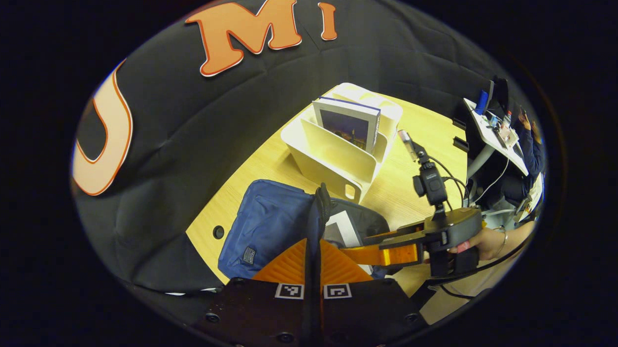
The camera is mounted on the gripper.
What's the camera's distance to the open blue schoolbag at (x=269, y=226)?
36.1 cm

How much distance separates the camera from the cream bookshelf at (x=332, y=157)?
48.1 cm

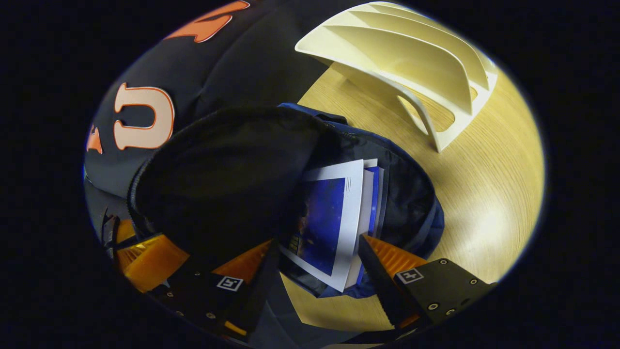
What's the camera's distance to pixel (x=238, y=282)?
6.3 cm

How much distance separates the camera from pixel (x=420, y=174)?
15.3 cm

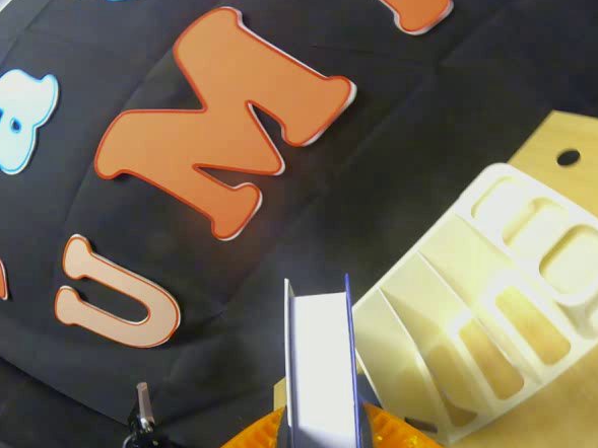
What's the camera's distance to the bookshelf at (x=512, y=302)?
40.8 cm

How much distance separates the camera from pixel (x=306, y=106)?
48.2 cm

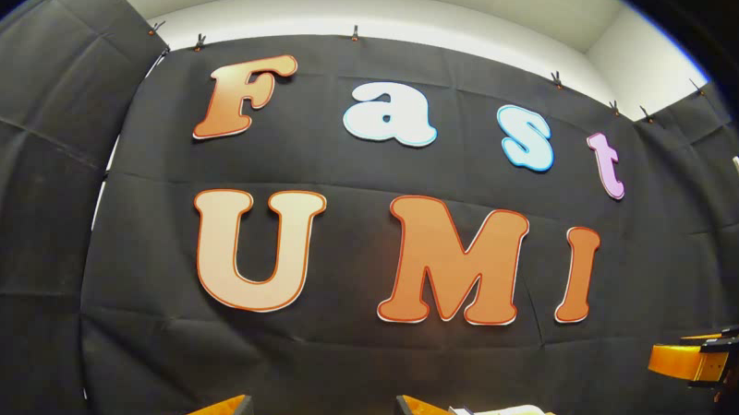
What's the camera's distance to pixel (x=97, y=194)?
57.8 cm

How much distance separates the camera from pixel (x=204, y=327)?
59.2 cm

